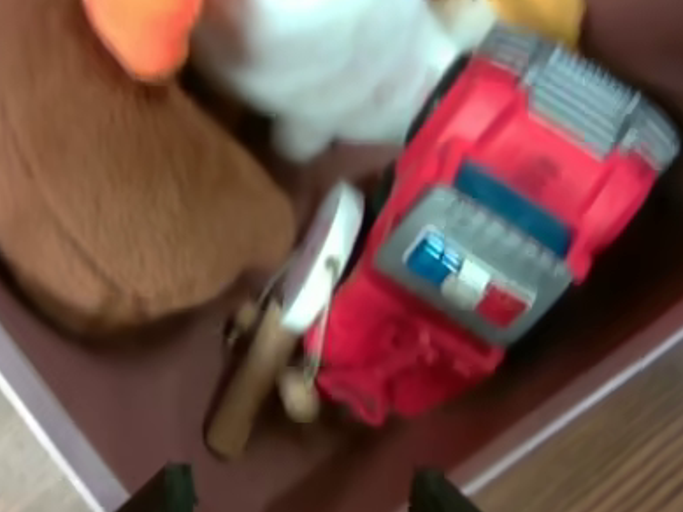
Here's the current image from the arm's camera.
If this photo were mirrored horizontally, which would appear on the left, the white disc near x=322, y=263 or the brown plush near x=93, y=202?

the white disc

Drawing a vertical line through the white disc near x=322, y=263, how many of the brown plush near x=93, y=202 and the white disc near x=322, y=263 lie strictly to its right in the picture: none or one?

none

